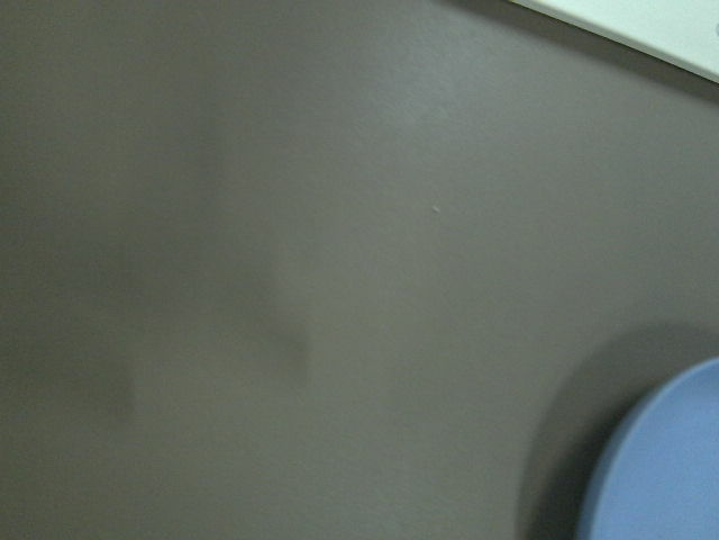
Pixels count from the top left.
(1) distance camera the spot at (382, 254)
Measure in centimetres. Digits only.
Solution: 24.3
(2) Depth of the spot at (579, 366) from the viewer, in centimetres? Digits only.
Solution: 27.7
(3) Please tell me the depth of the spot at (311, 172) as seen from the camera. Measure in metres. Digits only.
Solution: 0.233
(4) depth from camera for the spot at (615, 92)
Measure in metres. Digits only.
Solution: 0.296
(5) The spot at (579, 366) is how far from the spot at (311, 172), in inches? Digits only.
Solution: 6.8
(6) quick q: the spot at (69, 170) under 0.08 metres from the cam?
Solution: No.
